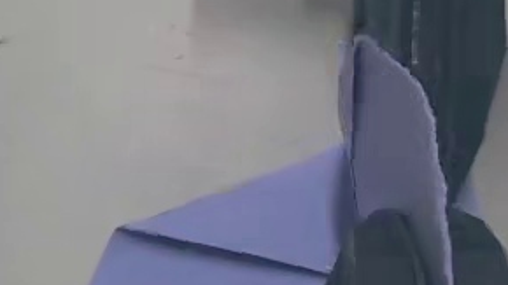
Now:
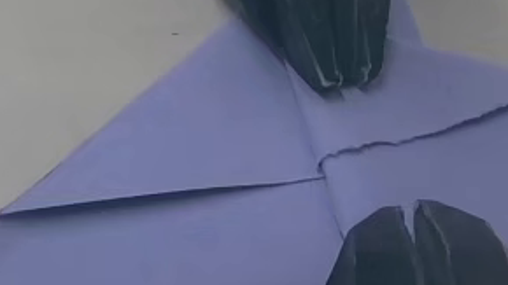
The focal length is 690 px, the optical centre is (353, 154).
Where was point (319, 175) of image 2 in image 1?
hidden
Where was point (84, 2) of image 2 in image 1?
[254, 101]
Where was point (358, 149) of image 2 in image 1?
hidden
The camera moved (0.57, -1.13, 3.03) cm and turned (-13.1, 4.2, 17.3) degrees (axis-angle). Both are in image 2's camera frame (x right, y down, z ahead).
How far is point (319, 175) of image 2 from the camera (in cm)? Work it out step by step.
Match in image 1: hidden, so can't triangulate
Depth ~ 10.7 cm
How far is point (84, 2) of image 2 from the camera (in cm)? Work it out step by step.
Match in image 1: (254, 101)
Lens distortion: small
Corrected for the turn = (254, 101) rotated by (13.1, -4.2, -17.3) degrees = (161, -21)
Disparity in x = 161 - 84 = 77 px
Pixels from centre = 161 - 353 = -192 px
Depth = (focal length * move right - pixels from centre * move ahead) / disparity = (690 * 0.57 - (-192) * 3.03) / 77 = (393.3 - (-581.76)) / 77 = 975.06 / 77 = 12.7 cm
